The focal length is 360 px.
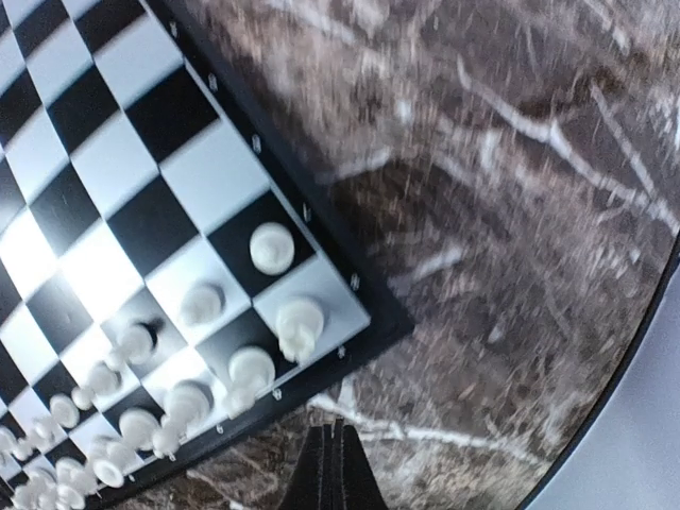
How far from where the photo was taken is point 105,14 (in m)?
0.12

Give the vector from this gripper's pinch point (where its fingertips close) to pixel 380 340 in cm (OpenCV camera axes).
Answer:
(2.0, -1.8, 4.8)

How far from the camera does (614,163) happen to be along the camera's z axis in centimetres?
15.6

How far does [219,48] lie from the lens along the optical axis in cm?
14.0

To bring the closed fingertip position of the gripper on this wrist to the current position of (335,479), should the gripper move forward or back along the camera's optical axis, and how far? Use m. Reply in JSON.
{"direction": "back", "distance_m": 0.024}

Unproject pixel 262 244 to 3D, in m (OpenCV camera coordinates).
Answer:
(-0.025, -0.004, 0.132)

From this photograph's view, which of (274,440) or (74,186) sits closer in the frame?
(74,186)

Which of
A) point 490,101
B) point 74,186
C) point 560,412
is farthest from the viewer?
point 560,412

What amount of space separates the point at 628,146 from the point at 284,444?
0.25 metres

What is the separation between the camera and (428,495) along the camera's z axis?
6.66 inches

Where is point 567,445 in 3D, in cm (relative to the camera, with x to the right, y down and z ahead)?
(14.9, 11.9, 17.3)

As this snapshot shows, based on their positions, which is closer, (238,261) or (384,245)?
(238,261)

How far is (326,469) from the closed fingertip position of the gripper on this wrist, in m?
0.02

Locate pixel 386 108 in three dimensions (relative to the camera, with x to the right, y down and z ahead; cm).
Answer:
(2.4, -6.3, 14.7)

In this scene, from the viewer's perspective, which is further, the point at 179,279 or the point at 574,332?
the point at 574,332

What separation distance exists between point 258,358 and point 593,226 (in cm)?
17.8

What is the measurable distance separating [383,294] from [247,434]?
0.277ft

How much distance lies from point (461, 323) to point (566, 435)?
116mm

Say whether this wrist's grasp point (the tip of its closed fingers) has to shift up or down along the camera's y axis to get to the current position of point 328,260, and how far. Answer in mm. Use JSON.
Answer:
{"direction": "up", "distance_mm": 50}

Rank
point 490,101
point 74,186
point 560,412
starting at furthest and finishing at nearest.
point 560,412 > point 490,101 > point 74,186

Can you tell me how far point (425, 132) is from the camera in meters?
0.15

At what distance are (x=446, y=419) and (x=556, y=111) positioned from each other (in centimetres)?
16.6

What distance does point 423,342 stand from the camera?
0.16 metres

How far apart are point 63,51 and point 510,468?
322 mm

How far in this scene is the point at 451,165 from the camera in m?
0.15

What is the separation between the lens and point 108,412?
0.439 ft

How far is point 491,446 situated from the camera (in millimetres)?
168
